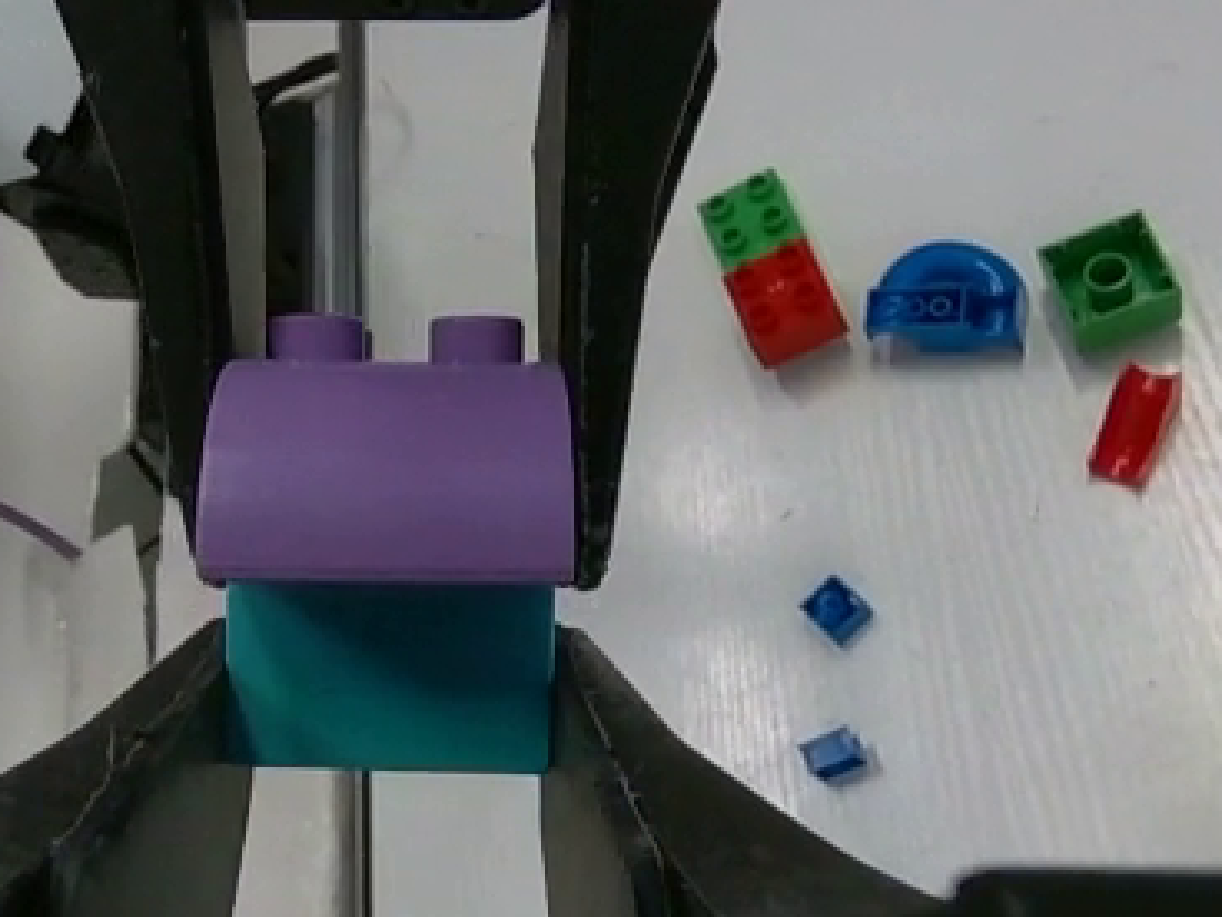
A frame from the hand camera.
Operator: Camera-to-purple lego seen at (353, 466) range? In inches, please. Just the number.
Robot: 4.4
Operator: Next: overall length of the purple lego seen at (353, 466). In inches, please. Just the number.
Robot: 1.2
